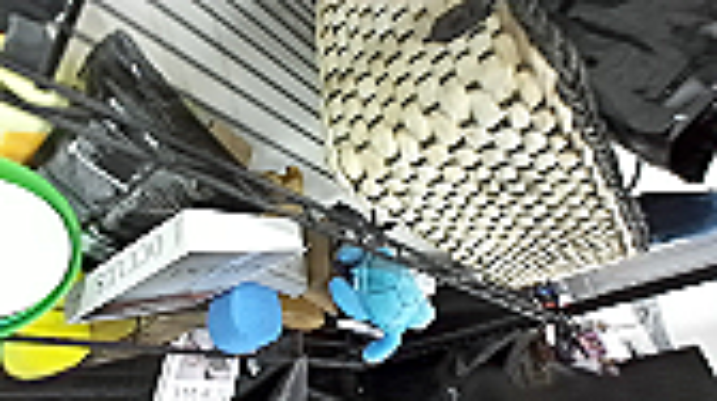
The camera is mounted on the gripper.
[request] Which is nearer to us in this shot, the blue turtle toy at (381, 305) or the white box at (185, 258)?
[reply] white box
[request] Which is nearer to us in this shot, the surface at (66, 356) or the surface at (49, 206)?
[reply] surface at (49, 206)
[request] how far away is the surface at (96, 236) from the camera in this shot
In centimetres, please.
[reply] 47.3
